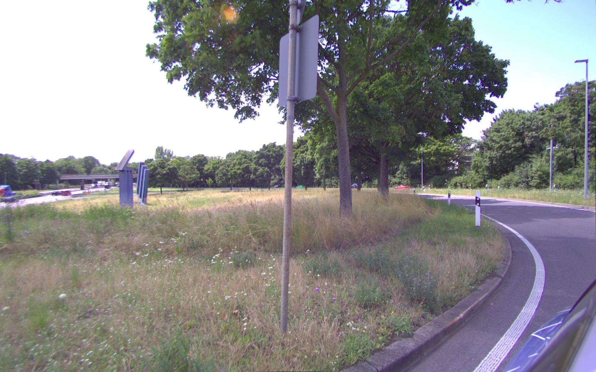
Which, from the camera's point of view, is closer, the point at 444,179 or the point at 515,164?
the point at 515,164

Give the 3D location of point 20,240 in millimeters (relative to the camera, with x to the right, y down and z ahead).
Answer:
(-4868, 986, 5473)

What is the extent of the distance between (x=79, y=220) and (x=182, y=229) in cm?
255

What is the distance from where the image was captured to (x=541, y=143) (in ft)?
145

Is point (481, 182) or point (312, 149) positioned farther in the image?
point (481, 182)

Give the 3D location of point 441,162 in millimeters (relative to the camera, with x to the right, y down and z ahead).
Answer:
(30635, -3985, 63800)

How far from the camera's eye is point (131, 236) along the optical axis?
6.27 m

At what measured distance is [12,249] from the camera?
17.8ft

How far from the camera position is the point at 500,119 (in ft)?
163

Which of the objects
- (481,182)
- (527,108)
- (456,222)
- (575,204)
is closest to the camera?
(456,222)

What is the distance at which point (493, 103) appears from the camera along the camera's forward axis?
17.1 metres

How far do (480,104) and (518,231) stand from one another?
10.4 meters

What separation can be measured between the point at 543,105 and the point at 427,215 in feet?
187

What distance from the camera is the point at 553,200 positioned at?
68.7ft

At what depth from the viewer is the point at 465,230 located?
29.1 ft

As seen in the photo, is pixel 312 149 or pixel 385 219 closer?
pixel 385 219

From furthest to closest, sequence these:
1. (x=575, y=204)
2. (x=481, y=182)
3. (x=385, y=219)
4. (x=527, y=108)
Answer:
(x=527, y=108)
(x=481, y=182)
(x=575, y=204)
(x=385, y=219)

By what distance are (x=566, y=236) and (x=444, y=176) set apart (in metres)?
58.2

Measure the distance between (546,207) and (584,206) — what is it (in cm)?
170

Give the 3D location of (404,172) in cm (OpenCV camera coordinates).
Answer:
(2799, -245, 7799)

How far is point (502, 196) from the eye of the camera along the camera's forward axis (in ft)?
93.8

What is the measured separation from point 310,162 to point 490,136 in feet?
105

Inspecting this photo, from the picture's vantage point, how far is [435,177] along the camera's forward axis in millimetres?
64263
